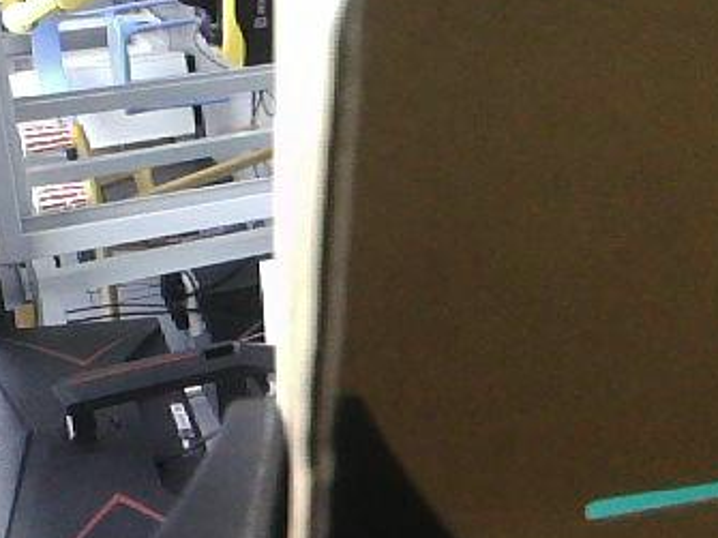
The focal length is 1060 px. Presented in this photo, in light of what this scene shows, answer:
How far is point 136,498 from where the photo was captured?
2.484 metres

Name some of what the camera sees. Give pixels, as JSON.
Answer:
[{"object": "board", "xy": [641, 168]}]

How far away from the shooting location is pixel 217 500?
93 millimetres

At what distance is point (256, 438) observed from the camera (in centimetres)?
10.5

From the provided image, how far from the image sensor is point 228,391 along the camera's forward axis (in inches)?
117.33
